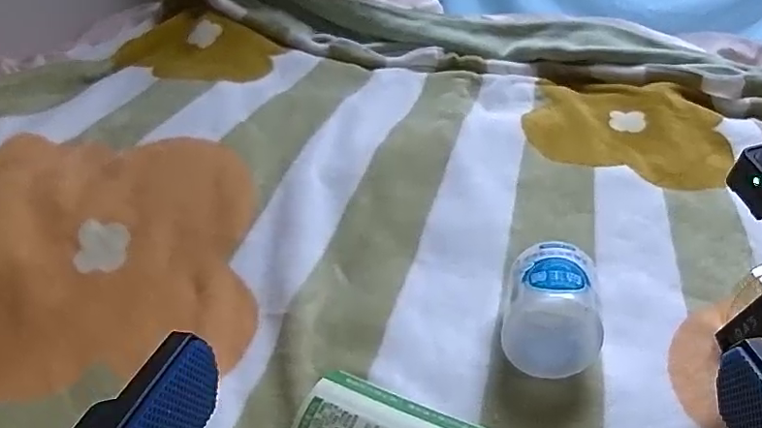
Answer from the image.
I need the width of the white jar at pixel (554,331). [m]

0.057 m

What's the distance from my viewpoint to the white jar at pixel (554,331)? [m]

0.336 m

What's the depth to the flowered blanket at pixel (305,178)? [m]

0.510 m

